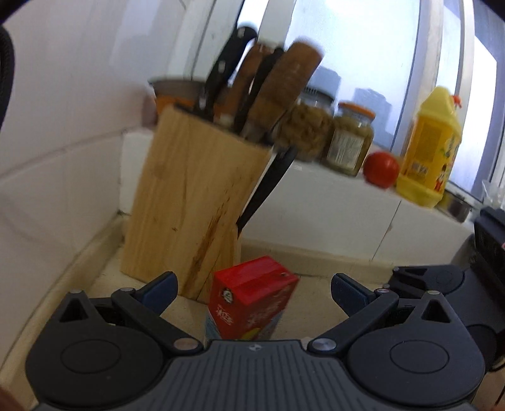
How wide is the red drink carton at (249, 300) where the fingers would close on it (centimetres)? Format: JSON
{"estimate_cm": 8}
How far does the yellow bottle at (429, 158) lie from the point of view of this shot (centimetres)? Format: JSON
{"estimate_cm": 31}
